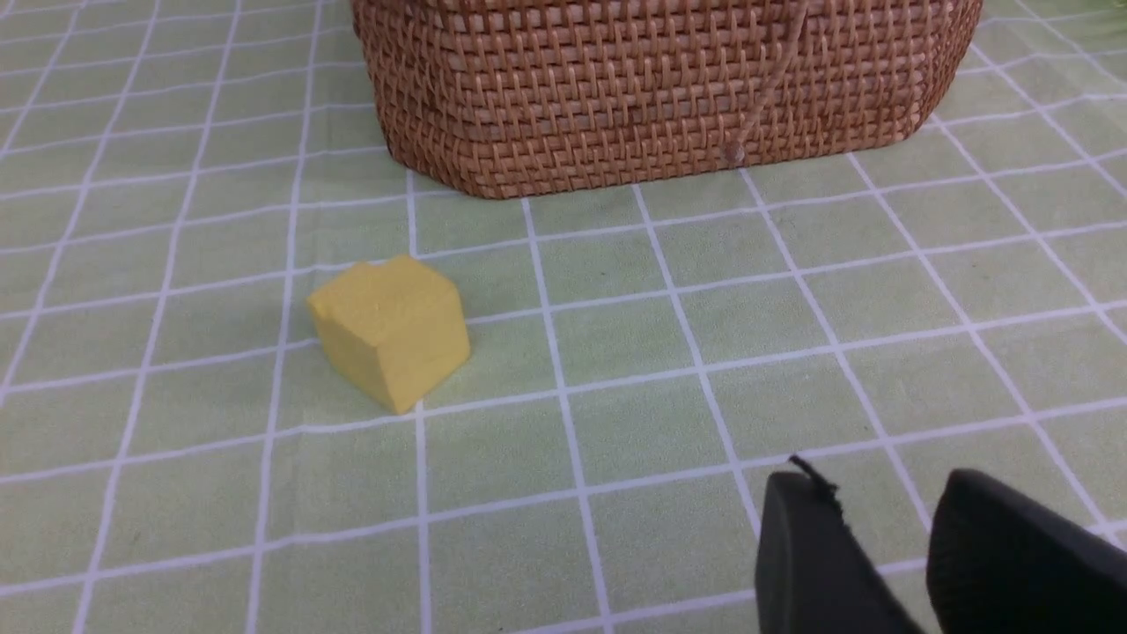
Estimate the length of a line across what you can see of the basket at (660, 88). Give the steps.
Real span ≈ 24.6 cm
Opposite edges: (374, 99), (941, 99)
Span in pixels = 941 - 374 = 567 px
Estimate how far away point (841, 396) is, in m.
0.260
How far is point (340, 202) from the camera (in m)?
0.342
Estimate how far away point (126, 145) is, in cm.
38.1
